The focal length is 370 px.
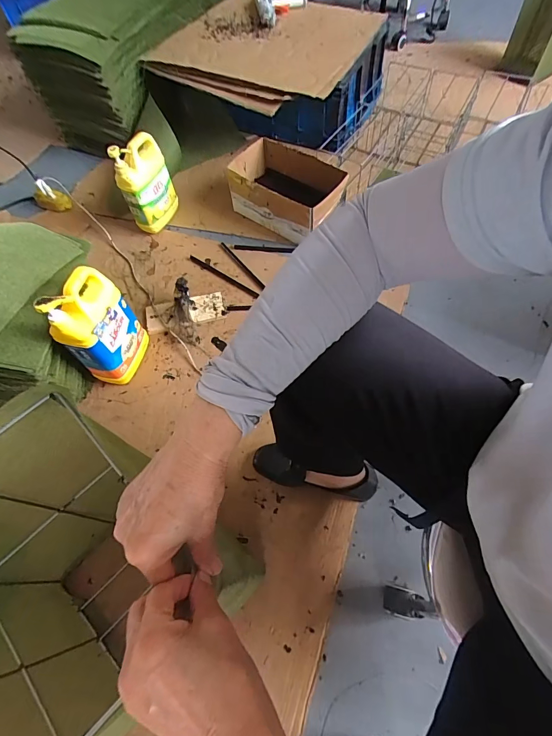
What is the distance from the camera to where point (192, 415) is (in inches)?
10.84

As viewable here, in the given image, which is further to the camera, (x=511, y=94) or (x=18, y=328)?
(x=511, y=94)

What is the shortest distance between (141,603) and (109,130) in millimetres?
1336

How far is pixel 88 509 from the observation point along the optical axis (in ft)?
2.037

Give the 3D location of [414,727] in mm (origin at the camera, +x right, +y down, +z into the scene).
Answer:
(210, 548, 567)

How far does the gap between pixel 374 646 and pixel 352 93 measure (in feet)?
4.541

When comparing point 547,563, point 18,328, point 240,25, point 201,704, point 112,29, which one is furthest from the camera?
point 240,25

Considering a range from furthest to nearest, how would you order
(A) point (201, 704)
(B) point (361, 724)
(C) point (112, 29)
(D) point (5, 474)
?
(C) point (112, 29)
(B) point (361, 724)
(D) point (5, 474)
(A) point (201, 704)

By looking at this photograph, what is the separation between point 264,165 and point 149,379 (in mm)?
686

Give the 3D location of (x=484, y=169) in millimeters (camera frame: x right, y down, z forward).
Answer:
(121, -115, 216)

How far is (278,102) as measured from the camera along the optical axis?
964mm

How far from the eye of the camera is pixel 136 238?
3.508ft

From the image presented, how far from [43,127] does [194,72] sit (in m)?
0.699

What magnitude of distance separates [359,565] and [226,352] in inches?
22.04

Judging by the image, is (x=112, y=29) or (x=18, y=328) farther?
(x=112, y=29)

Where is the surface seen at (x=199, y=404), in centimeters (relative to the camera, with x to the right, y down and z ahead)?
(-5.7, 2.7, 27.7)

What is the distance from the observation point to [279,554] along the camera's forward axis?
0.683 meters

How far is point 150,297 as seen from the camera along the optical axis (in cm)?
97.4

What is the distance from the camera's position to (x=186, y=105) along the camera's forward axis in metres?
1.082

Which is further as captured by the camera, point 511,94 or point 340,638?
point 511,94

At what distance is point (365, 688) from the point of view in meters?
0.590

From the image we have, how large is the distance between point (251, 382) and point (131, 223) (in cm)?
100.6

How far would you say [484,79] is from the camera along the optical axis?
3.657 feet
